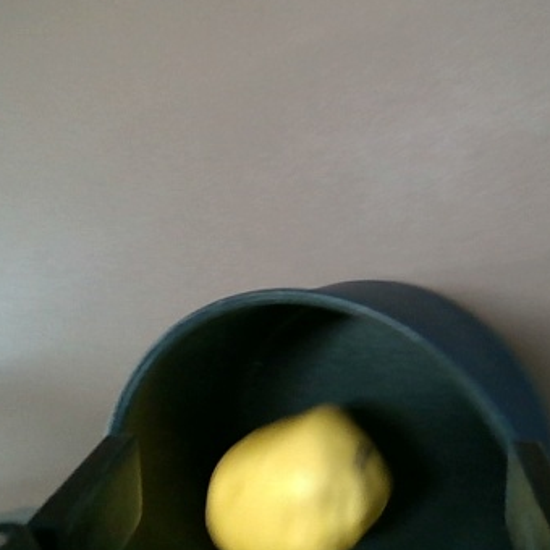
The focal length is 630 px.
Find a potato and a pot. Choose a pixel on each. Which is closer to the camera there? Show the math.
Potato: at (298, 490), depth ≈ 23.9 cm
Pot: at (334, 304), depth ≈ 20.8 cm
Depths: 20.8 < 23.9
Closer: pot
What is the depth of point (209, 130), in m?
0.33
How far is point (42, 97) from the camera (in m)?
0.37
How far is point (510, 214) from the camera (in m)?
0.27
